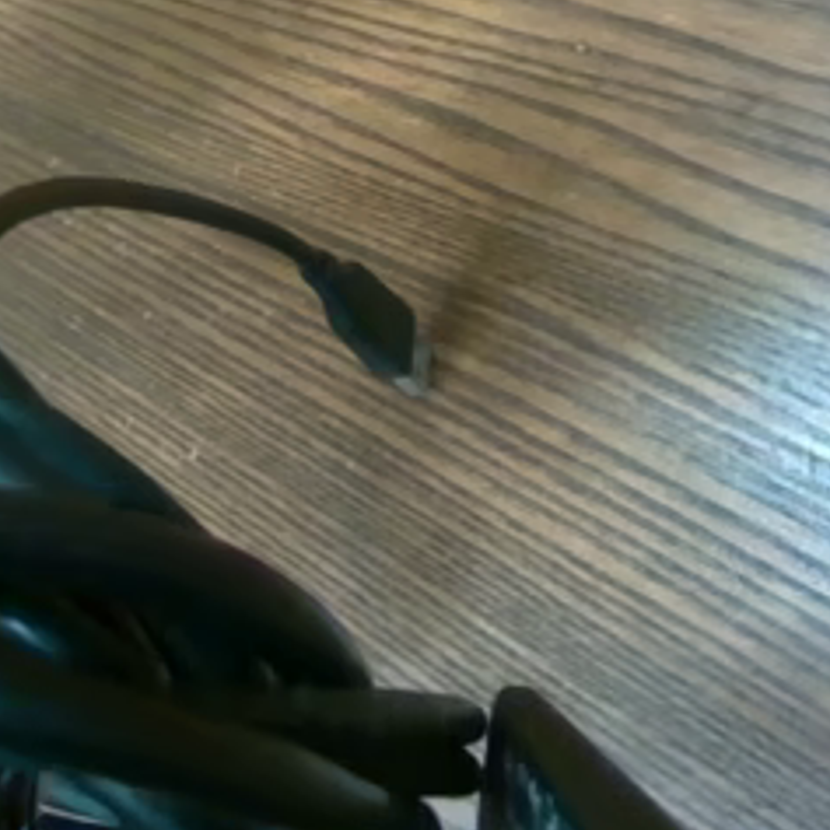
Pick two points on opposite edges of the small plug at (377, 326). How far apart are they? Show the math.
Actual size ≈ 3.5 cm
Opposite edges: (315, 264), (429, 378)
Size in the image = √((429 - 315)² + (378 - 264)²) = 161 px
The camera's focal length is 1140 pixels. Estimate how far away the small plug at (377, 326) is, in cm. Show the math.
Distance = focal length · actual size / size in the image = 1140 · 3.5 / 161 = 24.8 cm
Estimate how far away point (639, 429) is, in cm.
21.2
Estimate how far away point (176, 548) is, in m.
0.073
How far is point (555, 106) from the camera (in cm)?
23.4
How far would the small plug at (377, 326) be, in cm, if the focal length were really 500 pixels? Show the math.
Distance = focal length · actual size / size in the image = 500 · 3.5 / 161 = 10.9 cm
